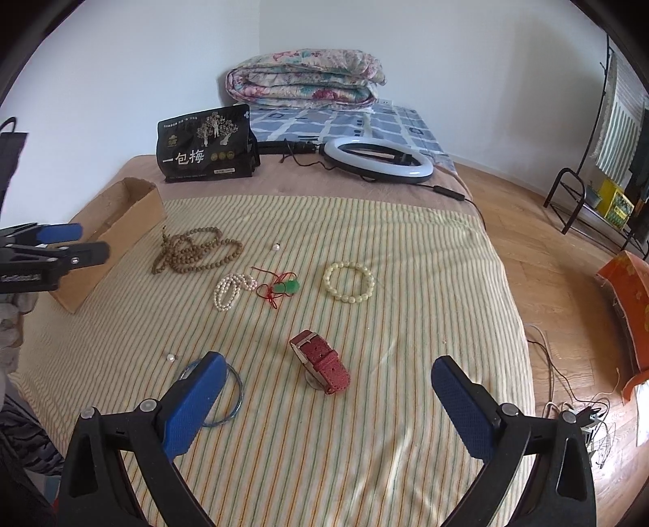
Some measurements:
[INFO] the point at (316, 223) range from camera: 0.351m
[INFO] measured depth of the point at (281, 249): 0.319m
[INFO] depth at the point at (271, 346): 0.238m
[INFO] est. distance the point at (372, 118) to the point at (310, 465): 1.144m
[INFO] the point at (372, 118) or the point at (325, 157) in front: the point at (325, 157)
